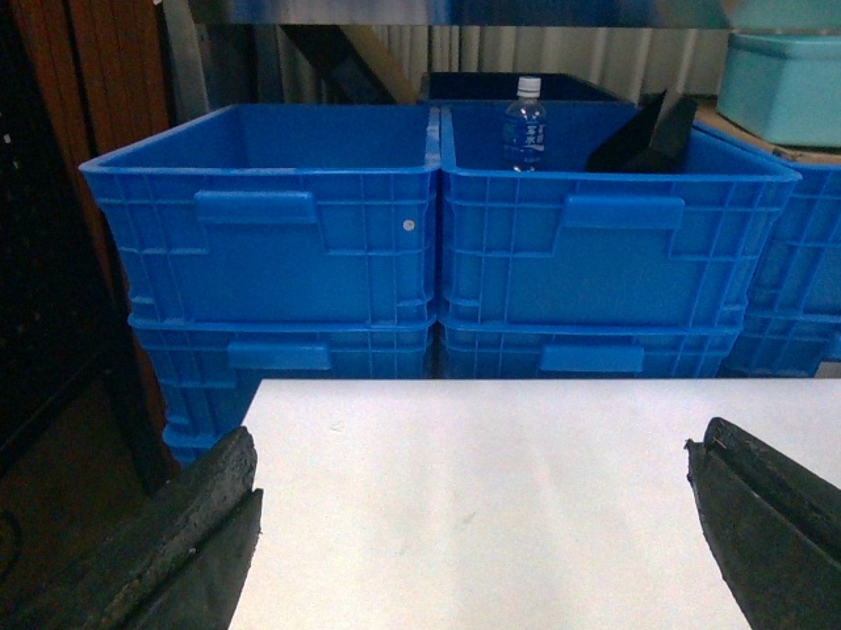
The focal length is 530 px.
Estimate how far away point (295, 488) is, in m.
0.422
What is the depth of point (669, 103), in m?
0.643
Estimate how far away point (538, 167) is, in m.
0.788
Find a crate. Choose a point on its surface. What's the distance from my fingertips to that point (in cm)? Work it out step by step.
Where the fingertips would meet: pixel (480, 447), depth ≈ 10.0 cm
Crate: pixel (255, 213), depth ≈ 45.5 cm
Forward = object depth − fingertip depth = 45.5 − 10.0 = 35.5 cm
Right of the fingertips ≈ -16.2 cm
Down from the fingertips ≈ -12.1 cm
Straight-line distance = √(forward² + right² + down²) = √(35.5² + (-16.2)² + (-12.1)²) = 40.9 cm
